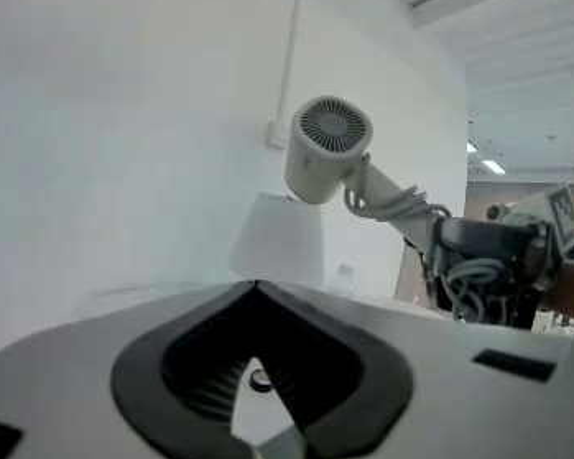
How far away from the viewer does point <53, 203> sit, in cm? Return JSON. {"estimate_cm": 55.4}
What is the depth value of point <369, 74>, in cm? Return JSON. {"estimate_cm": 114.4}
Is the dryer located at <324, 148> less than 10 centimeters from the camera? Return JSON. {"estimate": false}
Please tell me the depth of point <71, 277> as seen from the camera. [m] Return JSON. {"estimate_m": 0.626}
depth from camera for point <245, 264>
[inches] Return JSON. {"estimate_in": 19.7}
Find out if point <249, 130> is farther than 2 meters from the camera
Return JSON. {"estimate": false}
